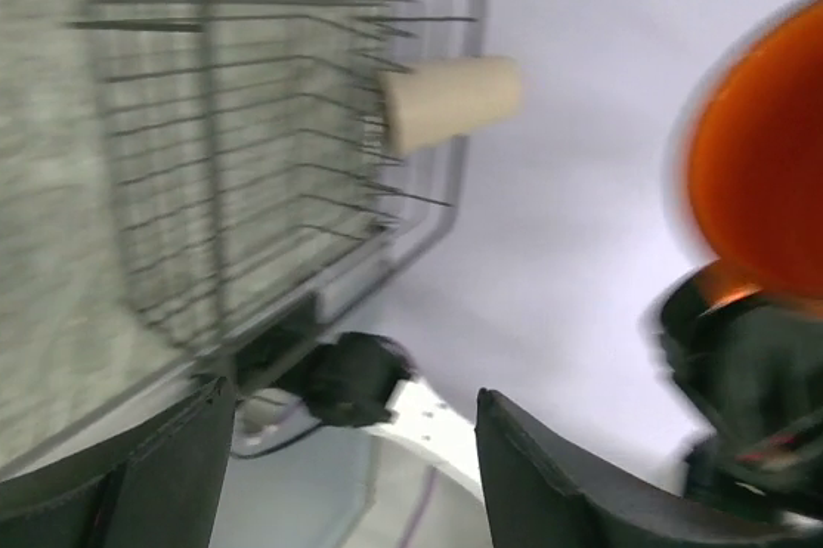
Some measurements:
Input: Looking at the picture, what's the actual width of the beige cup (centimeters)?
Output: 6.9 cm
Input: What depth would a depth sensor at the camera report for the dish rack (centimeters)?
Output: 51.8 cm
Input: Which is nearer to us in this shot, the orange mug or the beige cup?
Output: the orange mug
